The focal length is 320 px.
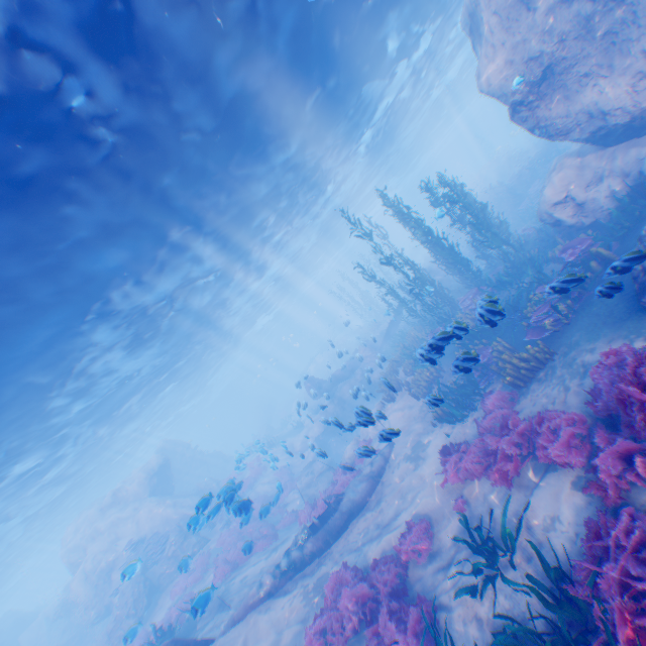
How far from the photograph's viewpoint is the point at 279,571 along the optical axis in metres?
10.8

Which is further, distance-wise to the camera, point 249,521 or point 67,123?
point 249,521

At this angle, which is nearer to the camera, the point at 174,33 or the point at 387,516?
the point at 174,33

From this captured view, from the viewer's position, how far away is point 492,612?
5730 millimetres

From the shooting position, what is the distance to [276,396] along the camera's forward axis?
2667 inches

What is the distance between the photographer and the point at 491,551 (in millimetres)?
6398

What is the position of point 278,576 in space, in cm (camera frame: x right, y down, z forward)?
(-148, 839, 1067)

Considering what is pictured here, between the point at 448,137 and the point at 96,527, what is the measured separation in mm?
82263

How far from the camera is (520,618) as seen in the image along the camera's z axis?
17.4 ft

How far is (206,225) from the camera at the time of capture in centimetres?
1506

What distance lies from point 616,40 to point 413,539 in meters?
14.7

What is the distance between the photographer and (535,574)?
5551 millimetres

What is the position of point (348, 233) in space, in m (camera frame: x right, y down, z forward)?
(4.30, -14.93, 54.00)

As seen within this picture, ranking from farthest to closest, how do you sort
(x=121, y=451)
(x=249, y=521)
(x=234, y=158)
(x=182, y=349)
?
1. (x=121, y=451)
2. (x=182, y=349)
3. (x=249, y=521)
4. (x=234, y=158)

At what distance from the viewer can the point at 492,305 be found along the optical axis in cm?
709

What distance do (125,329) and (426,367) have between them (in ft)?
49.0

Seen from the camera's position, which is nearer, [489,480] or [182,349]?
[489,480]

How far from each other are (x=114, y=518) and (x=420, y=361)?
27658 millimetres

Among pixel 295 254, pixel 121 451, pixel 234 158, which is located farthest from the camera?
pixel 121 451

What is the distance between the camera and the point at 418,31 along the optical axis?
1803 centimetres

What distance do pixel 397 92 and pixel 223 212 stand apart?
16246mm

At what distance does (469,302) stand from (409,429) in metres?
6.10

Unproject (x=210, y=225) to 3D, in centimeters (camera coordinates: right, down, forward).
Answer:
(-535, -463, 1536)
